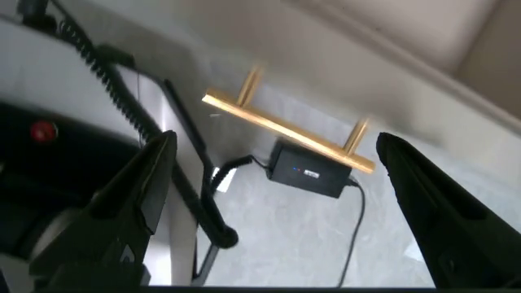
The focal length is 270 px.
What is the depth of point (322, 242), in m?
0.903
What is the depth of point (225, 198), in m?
0.796
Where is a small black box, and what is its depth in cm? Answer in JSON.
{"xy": [313, 169], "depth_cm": 74.7}
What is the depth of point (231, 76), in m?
0.635
